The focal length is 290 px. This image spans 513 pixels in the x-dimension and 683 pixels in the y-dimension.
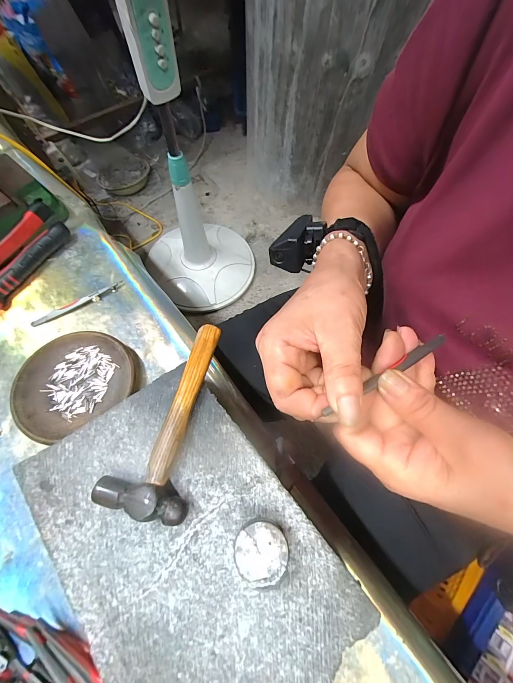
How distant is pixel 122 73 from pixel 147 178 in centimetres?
37.6

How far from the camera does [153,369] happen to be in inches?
12.43

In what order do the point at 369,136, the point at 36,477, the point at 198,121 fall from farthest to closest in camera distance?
the point at 198,121
the point at 369,136
the point at 36,477

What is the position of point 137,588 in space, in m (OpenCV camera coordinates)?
(-0.078, 0.162, 0.191)

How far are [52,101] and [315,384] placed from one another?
173.9cm

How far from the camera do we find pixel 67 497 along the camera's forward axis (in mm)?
213

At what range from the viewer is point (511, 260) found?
0.552 feet

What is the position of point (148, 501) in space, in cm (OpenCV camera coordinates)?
(-7.2, 10.6, 19.4)

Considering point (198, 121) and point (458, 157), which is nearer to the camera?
point (458, 157)

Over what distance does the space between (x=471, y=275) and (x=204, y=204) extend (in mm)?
1164

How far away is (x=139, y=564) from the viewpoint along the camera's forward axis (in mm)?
197

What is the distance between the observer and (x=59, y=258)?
37.2cm

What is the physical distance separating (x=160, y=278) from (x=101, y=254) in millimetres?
598

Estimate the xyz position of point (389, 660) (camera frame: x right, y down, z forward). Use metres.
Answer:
(0.101, 0.243, 0.222)

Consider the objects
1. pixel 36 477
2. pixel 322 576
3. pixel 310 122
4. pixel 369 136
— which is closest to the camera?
pixel 322 576

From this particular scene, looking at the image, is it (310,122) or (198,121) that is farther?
(198,121)

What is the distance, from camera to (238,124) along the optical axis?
142.0 centimetres

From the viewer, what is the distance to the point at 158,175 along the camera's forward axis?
1.25 m

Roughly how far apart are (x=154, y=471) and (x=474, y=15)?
326 mm

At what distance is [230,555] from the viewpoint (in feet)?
0.66

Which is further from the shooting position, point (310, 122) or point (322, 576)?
point (310, 122)

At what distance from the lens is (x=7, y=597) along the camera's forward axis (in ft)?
0.76

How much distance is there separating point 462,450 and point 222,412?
16.2 cm
